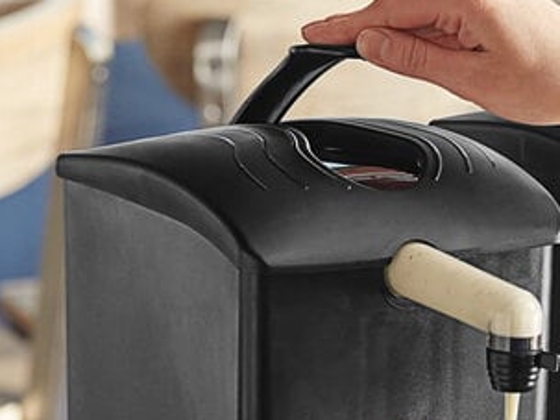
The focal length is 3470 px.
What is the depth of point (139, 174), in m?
1.56
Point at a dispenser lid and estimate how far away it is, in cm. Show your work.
Location: (328, 189)
Edge pixels: (58, 171), (557, 208)
Apparent span = √((557 - 58)² + (208 - 171)²) = 500 px
Real span ≈ 22.4 cm
Depth = focal length · real span / apparent span = 3470 · 22.4 / 500 = 155.5 cm
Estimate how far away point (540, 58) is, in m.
1.63
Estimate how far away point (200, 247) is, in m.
1.54
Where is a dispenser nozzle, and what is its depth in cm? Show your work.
Location: (477, 311)
Edge pixels: (400, 248), (555, 369)
Apparent span = √((555 - 400)² + (369 - 248)²) = 197 px
Real span ≈ 8.3 cm
Depth = focal length · real span / apparent span = 3470 · 8.3 / 197 = 146.2 cm
